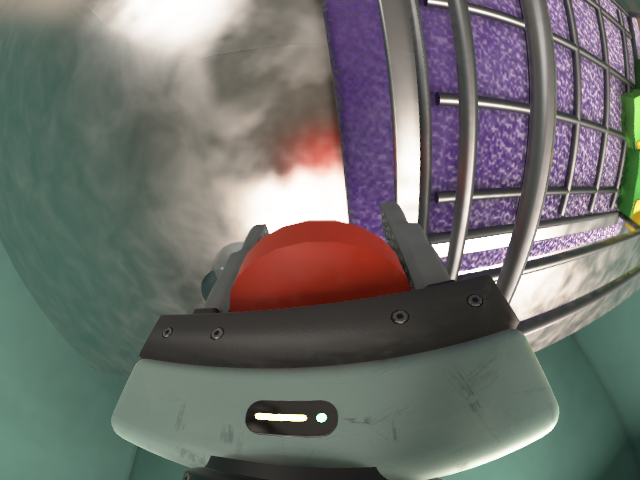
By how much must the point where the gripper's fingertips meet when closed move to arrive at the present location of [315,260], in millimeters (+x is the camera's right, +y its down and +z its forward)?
(-4, 14, -81)

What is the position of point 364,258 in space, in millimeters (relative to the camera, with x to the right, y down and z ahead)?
(13, 5, 73)

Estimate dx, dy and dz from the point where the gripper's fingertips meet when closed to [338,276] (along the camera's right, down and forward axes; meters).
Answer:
(0.002, 0.019, -0.080)

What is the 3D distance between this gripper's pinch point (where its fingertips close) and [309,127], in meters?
0.077

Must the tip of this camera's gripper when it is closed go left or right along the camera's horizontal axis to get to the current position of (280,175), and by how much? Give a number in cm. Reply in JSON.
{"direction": "left", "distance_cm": 3.4}

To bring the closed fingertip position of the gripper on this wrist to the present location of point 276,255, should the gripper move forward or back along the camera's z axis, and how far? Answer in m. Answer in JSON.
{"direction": "back", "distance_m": 0.079}

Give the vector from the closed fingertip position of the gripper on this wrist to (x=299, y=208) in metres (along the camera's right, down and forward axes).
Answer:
(-0.020, -0.018, 0.050)

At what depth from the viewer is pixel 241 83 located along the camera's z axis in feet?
0.492

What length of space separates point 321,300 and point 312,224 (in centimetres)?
2.5

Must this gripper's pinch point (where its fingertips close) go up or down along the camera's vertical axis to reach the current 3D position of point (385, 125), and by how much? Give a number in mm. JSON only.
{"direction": "up", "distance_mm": 70}

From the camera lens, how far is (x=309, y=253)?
0.072m

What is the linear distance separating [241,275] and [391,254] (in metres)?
0.051

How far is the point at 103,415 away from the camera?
38.16 inches

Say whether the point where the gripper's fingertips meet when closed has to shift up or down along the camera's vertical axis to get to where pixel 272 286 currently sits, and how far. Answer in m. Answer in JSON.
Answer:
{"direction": "down", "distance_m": 0.022}

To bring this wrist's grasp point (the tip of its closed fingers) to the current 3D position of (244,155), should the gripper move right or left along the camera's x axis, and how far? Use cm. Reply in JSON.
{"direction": "left", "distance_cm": 6.1}

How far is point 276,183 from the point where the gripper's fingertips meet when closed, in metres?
0.065

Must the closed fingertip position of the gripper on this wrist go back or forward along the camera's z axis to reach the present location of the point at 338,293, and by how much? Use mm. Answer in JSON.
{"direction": "back", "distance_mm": 78}

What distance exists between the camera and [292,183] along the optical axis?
0.629 ft

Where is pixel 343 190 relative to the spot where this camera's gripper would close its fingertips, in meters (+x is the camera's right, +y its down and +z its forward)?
(0.016, -0.031, 0.042)

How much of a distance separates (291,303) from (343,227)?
30mm
